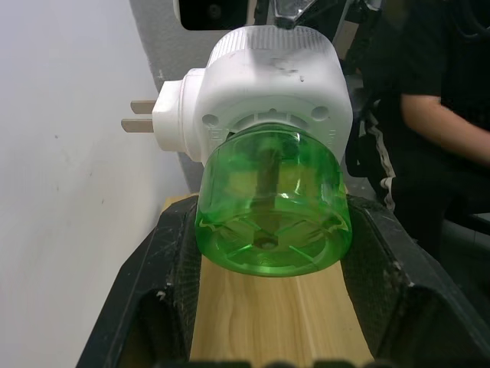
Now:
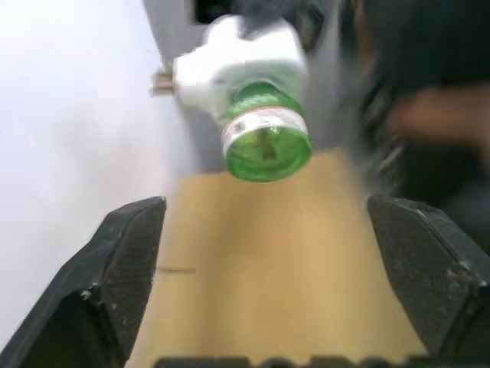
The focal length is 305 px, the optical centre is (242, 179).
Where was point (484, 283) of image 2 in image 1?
on the gripper
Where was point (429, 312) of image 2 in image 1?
on the gripper
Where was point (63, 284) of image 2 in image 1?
on the gripper
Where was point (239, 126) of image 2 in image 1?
moved
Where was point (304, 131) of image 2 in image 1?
moved
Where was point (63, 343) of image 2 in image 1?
on the gripper
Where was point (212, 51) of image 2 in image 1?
moved
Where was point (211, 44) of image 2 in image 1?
moved
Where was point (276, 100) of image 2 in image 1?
moved
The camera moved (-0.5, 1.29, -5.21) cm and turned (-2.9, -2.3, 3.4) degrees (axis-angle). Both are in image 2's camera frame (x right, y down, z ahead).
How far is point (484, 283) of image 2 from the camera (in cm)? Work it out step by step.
Match in image 1: it moves with the camera, so can't triangulate
Depth ≈ 5.8 cm
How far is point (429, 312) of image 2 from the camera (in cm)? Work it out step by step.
Match in image 1: it moves with the camera, so can't triangulate
Depth ≈ 7.0 cm
